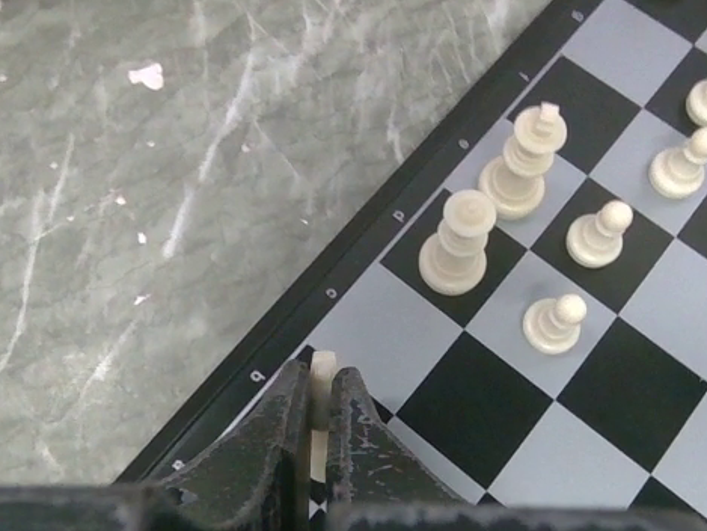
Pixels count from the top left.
(1) Is the spot at (321, 371) at a shallower depth than the spot at (538, 183)?
Solution: yes
(2) closer one? the spot at (217, 61) / the spot at (312, 275)
Solution: the spot at (312, 275)
(3) What's the distance from my viewpoint to the spot at (670, 110)?
Solution: about 20.9 cm
(4) The spot at (474, 150) is how far from the camera?
Solution: about 20.5 cm
